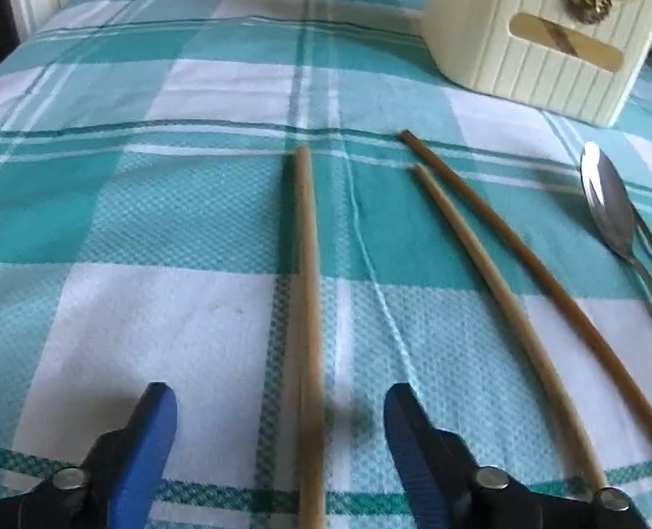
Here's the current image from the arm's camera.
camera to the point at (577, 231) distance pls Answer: 19.8 cm from the camera.
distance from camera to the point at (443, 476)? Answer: The point at (443, 476) sits about 7.8 cm away.
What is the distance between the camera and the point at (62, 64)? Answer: Approximately 25.3 cm.
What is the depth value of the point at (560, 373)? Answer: Estimated at 14.4 cm.
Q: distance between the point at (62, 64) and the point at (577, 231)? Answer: They're about 34.5 cm apart.
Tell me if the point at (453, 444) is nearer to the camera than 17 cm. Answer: Yes.
